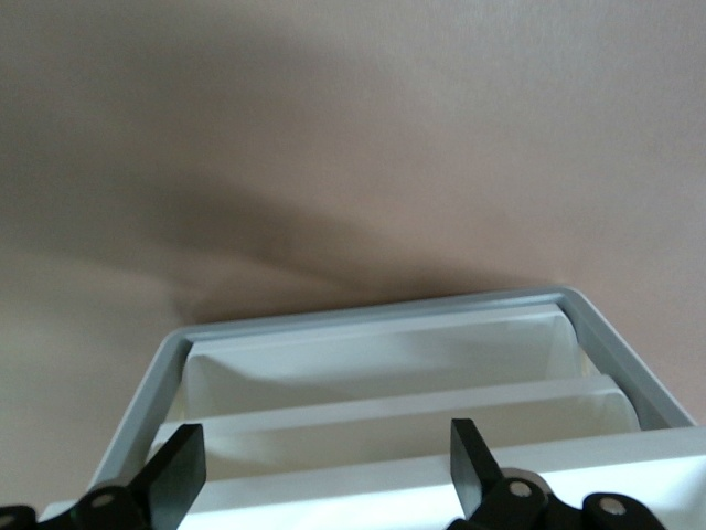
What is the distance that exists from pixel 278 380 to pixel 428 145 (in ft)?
0.599

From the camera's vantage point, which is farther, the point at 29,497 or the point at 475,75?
the point at 29,497

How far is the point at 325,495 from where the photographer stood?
0.551 ft

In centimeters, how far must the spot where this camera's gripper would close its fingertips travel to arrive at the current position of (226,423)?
9.4

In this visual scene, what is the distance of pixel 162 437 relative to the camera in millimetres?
225

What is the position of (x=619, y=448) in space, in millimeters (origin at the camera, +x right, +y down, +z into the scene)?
(110, 75, 177)

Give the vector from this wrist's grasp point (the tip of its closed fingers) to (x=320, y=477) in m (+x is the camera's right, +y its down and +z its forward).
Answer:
(-0.004, 0.023, 0.011)

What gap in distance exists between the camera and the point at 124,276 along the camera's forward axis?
28.1cm

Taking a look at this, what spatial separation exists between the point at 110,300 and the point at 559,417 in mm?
292

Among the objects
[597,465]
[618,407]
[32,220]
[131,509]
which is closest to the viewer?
[131,509]

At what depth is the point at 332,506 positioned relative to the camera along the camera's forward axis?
16.8cm

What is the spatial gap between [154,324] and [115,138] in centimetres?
13.2

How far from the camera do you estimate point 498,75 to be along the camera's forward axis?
0.723ft

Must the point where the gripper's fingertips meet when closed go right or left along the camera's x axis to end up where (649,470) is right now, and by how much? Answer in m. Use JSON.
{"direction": "right", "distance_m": 0.130}

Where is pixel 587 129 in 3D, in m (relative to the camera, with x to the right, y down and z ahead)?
(0.129, -0.078, 0.237)

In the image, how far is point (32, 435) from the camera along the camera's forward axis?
368 mm

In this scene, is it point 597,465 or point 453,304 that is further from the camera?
point 453,304

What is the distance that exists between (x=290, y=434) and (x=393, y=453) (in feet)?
0.189

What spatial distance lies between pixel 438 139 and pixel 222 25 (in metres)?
0.124

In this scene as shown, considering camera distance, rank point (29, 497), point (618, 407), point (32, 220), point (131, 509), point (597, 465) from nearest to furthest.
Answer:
point (131, 509) < point (597, 465) < point (618, 407) < point (32, 220) < point (29, 497)

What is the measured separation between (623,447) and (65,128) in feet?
1.023

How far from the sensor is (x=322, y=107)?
22.7 centimetres

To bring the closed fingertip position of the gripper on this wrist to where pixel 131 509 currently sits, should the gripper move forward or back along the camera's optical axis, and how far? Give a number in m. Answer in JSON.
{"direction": "back", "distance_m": 0.064}

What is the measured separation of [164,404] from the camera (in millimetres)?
249

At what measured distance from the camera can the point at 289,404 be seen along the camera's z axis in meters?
0.304

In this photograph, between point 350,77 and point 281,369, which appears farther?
point 281,369

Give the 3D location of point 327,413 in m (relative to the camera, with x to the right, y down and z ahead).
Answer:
(-0.016, 0.078, 0.232)
